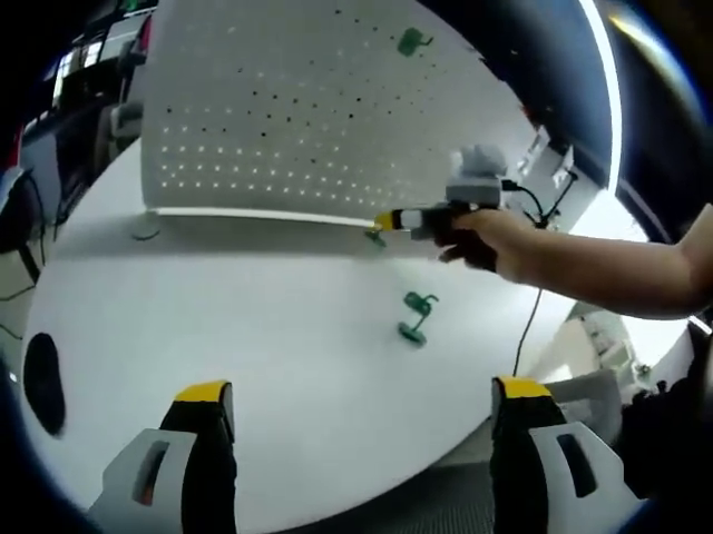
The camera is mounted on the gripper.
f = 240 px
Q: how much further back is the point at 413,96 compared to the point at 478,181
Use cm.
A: 4.5
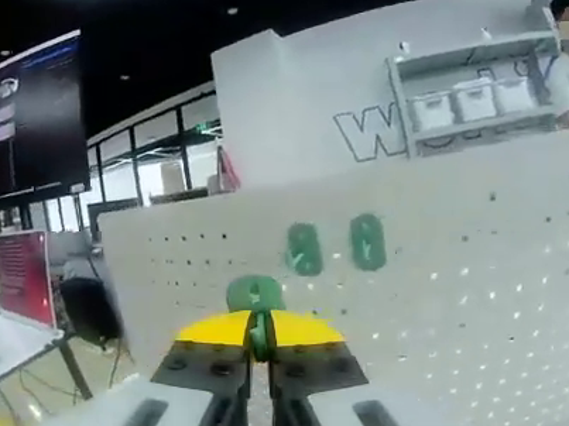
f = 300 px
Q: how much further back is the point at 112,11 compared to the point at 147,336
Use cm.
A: 145.8
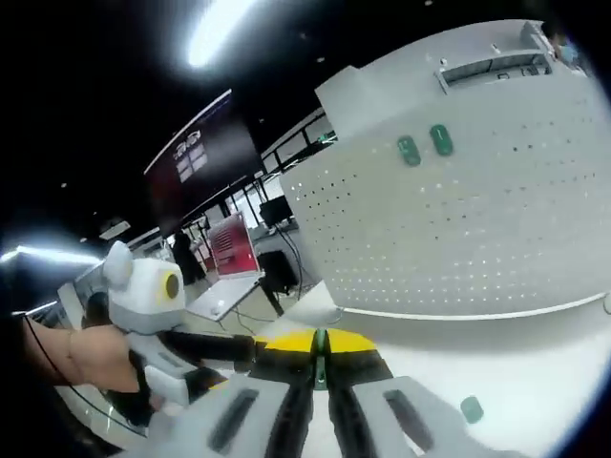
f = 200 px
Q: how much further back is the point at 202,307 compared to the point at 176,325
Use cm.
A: 49.0
